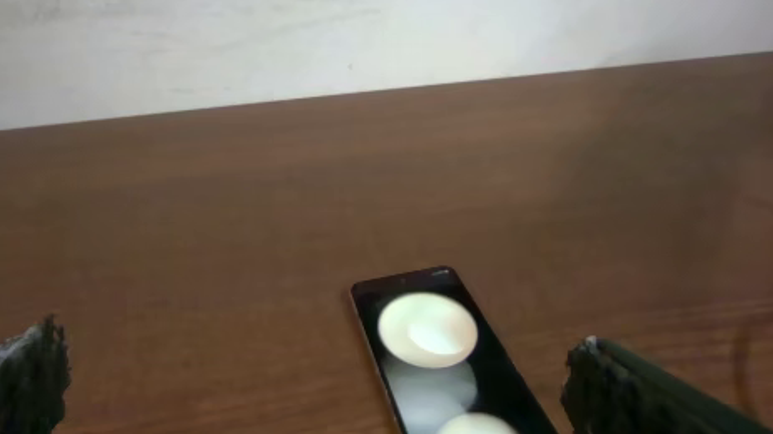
- Work out how far left or right the phone at (473, 423) is from the claw. Use millimeters.
- Right by 70 millimetres.
- How much approach distance remains between the fingertips and the phone at (473, 423) (millimeters)?
- 109 millimetres.
- How much do I need to move up or down, in my own frame, to center the gripper on the phone at (473, 423) (millimeters)?
- Down by 150 millimetres.
